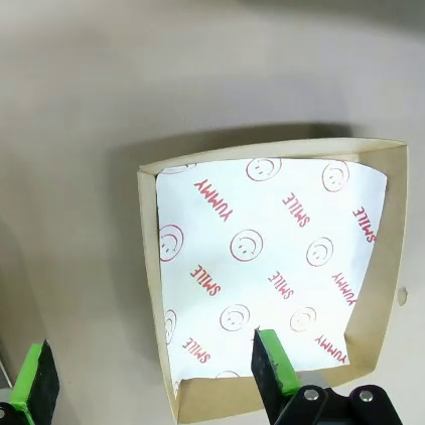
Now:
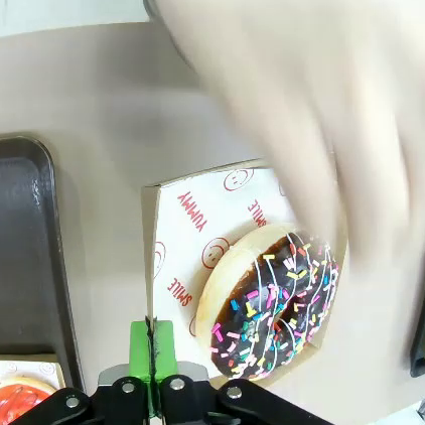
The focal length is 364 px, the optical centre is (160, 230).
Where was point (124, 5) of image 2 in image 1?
out of view
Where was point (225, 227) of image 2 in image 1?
moved
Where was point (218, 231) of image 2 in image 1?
moved
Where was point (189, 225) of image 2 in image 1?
moved
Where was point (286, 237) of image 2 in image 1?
moved
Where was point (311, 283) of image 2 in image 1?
moved
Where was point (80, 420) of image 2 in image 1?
on the gripper
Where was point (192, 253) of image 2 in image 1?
moved
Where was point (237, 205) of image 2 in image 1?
moved
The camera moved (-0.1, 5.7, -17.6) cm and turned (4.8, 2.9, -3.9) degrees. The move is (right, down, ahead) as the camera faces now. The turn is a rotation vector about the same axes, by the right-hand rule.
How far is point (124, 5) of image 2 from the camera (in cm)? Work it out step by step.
Same point in image 1: out of view, so can't triangulate
Depth ≈ 95.7 cm
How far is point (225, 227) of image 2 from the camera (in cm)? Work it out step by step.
Same point in image 1: it moved, so can't triangulate
Depth ≈ 16.1 cm
